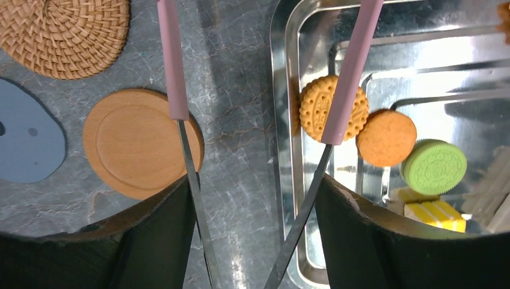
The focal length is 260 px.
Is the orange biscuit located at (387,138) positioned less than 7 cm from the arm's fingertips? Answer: no
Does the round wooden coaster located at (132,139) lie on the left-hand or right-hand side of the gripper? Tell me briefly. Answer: Left, as far as I can tell.
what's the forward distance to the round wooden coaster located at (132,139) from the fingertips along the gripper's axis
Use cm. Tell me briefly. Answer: Approx. 5 cm.
